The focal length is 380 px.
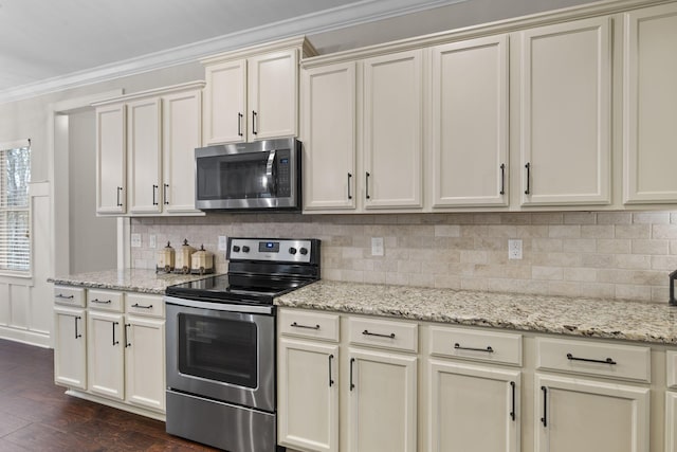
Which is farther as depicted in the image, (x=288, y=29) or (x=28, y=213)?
(x=28, y=213)

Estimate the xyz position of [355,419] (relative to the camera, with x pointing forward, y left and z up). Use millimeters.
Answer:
(1972, -90, -1004)

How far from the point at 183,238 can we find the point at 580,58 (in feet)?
10.1

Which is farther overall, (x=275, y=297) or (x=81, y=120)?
(x=81, y=120)

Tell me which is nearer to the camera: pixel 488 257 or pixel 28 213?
pixel 488 257

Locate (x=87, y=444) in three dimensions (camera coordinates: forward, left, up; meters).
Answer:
(2.35, 1.55, -1.35)

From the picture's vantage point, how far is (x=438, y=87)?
2143 millimetres

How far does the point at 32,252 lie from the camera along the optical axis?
14.0 feet

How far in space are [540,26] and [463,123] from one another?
58 centimetres

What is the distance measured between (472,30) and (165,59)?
2.68 metres

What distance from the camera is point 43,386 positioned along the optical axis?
3.18 meters

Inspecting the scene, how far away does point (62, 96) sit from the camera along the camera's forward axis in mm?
4055

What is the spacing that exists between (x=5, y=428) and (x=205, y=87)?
2680mm

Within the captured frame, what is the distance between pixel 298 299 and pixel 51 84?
396 cm

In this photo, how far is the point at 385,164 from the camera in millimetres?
2273

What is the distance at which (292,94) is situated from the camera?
2.49 metres

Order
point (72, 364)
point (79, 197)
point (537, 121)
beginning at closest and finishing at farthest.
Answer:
point (537, 121)
point (72, 364)
point (79, 197)

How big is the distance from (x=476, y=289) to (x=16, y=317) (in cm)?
509

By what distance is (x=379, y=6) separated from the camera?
259cm

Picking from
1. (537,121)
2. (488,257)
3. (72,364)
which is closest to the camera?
(537,121)

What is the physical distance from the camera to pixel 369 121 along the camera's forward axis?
2.30m

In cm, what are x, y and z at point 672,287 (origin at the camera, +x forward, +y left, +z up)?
(189, -166, -30)

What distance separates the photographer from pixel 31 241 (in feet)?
14.0
